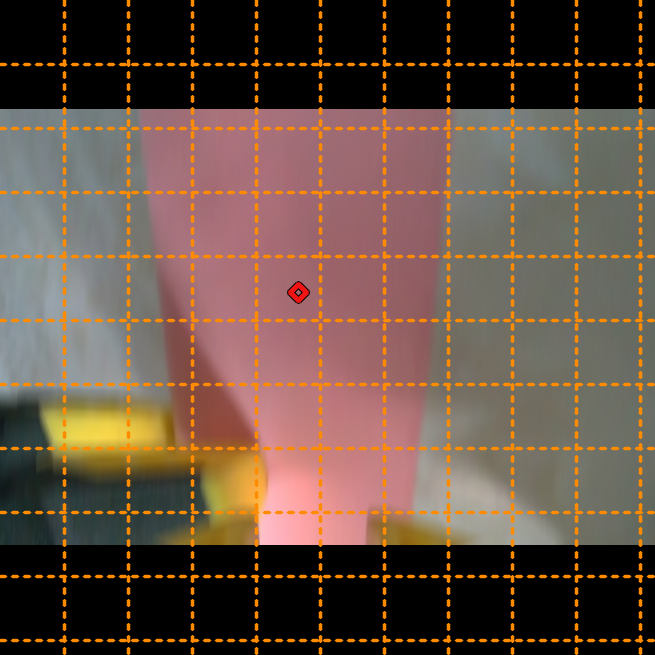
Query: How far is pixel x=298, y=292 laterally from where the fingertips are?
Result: 0.4 cm to the left.
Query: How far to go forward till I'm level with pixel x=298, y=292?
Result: 5.4 cm.
